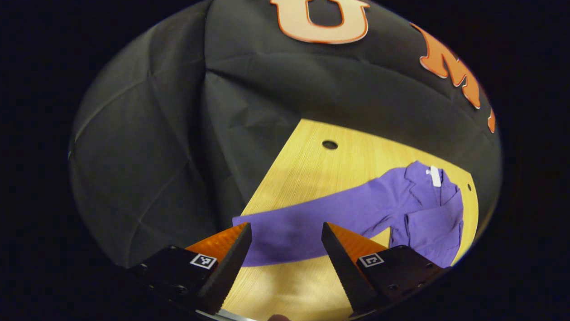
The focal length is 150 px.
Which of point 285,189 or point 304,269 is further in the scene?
point 285,189

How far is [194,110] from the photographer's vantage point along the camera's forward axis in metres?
0.507

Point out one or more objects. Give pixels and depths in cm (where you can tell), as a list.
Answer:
- purple garment [420,210]
- small white tag [435,175]
- light wooden worktop [307,178]: 37.5 cm

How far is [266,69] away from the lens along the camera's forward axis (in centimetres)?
45.3

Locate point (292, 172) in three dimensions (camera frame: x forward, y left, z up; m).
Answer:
(0.391, -0.021, -0.038)

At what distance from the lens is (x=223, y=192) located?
736 millimetres

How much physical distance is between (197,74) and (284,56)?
382 millimetres

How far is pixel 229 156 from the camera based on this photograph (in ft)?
2.373

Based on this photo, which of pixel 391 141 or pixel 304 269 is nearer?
pixel 304 269

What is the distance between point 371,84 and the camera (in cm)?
36.5

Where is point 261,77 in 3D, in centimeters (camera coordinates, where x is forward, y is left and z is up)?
(49.1, 9.2, 37.9)

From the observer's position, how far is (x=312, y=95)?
19.73 inches

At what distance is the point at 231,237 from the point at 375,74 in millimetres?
575

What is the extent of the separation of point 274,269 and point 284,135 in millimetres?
630

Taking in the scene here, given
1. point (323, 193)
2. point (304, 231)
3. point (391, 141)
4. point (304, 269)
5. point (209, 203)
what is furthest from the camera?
point (209, 203)

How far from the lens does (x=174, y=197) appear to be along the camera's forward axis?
1.358 ft

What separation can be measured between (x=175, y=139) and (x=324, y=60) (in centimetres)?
62.7

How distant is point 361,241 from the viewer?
0.307ft
